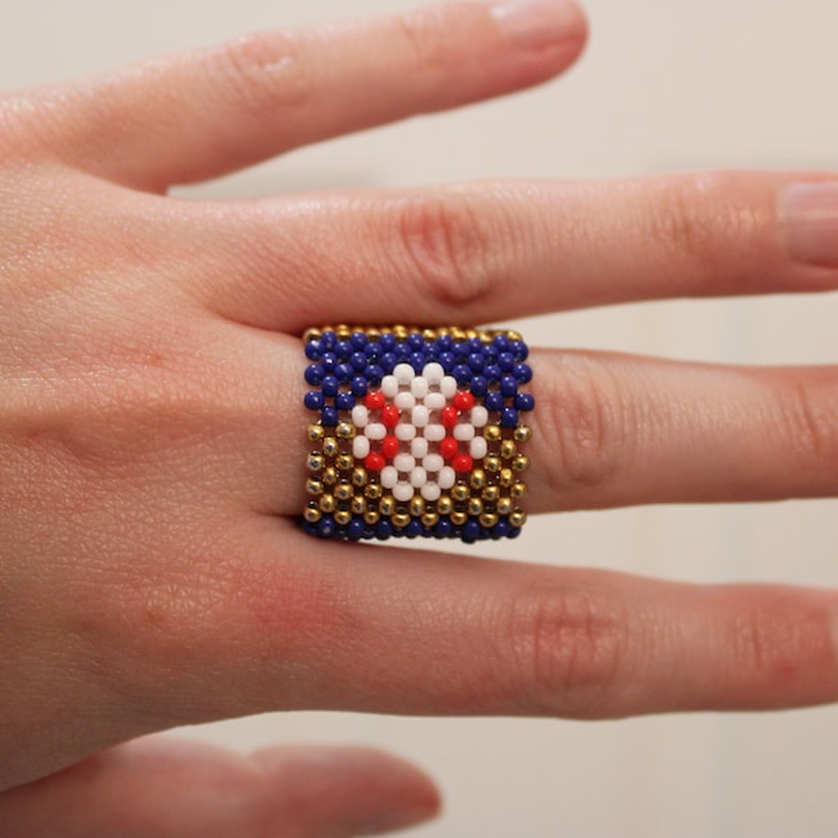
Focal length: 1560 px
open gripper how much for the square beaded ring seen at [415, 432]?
2.4 centimetres
